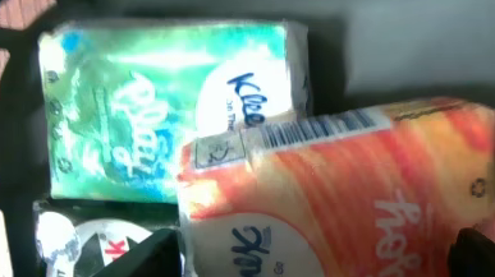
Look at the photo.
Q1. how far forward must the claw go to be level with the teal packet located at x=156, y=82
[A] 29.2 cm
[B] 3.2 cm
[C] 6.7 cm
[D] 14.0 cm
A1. [B] 3.2 cm

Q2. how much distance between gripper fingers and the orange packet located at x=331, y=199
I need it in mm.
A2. 18 mm

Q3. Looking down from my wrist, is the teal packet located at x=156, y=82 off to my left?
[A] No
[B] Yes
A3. [B] Yes

